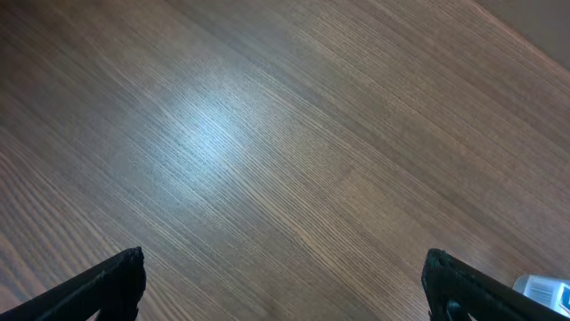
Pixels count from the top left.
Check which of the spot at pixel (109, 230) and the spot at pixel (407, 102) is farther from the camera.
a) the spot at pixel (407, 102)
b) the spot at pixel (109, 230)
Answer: a)
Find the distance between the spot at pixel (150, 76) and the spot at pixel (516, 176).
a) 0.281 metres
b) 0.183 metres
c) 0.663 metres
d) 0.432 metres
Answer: d)
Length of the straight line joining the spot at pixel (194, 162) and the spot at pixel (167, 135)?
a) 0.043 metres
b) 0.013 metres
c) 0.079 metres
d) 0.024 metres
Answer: a)
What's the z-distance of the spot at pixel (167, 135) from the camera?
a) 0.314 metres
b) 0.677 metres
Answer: a)
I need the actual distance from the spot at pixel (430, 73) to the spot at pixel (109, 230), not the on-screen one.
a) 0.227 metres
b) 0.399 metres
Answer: b)
